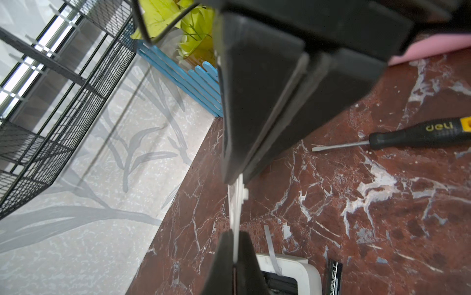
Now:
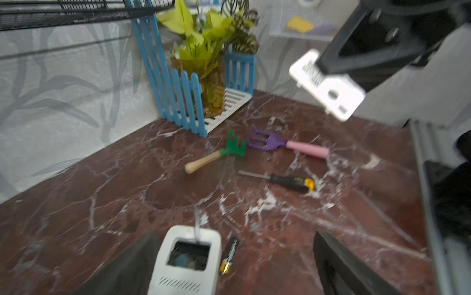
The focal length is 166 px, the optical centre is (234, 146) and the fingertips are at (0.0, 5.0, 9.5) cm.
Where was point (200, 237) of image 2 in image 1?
[281, 271]
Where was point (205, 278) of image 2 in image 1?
out of view
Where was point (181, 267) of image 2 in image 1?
out of view
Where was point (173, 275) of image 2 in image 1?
out of view
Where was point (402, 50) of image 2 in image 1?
out of view
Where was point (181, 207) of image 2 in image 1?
[259, 217]
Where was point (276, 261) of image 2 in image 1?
out of view
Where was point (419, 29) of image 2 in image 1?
out of view
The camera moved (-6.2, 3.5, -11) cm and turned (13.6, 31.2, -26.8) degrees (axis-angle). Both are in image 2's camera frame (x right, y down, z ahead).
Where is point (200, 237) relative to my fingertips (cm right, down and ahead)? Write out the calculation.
In image 1: (281, 271)
Lens distortion: small
Corrected for the turn = (281, 271) rotated by (-13.6, -31.2, 26.8) degrees = (91, 355)
Shift in y = 355 - 237 = 118 px
Pixels from centre = 355 - 146 = 209 px
Depth = (focal length × move down - pixels from centre × move ahead) / shift = (166 × 3.5 - 209 × (-11)) / 118 = (581 - (-2299)) / 118 = 2880 / 118 = 24.4 cm
Right of the camera ≈ -5.1 cm
Down from the camera ≈ 12.5 cm
From the fingertips = (right, down, depth) - fingertips = (-5.1, 12.5, 24.4) - (0.0, 5.0, 9.5) = (-5.1, 7.5, 14.9) cm
Between the fingers? no
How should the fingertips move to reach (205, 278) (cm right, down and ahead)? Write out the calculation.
In image 1: out of view, so can't triangulate
Depth ≈ 21.3 cm
Right of the camera ≈ -3.8 cm
Down from the camera ≈ 15.9 cm
From the fingertips = (right, down, depth) - fingertips = (-3.8, 15.9, 21.3) - (0.0, 5.0, 9.5) = (-3.8, 10.9, 11.8) cm
Between the fingers? no
